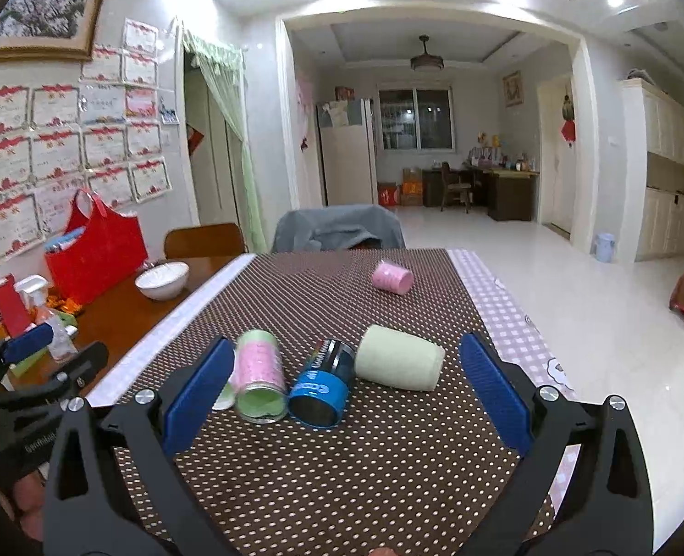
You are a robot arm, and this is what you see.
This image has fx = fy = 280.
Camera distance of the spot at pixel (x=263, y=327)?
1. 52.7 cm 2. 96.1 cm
1.
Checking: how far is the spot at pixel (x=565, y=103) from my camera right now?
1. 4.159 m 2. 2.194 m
2.
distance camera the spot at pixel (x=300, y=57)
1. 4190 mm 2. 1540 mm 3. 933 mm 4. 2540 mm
4.
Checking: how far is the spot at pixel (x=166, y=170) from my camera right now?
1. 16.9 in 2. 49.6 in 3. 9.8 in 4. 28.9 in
2.
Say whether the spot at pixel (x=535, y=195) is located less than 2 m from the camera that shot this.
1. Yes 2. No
2.
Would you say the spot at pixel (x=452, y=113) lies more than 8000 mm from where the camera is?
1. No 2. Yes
1.
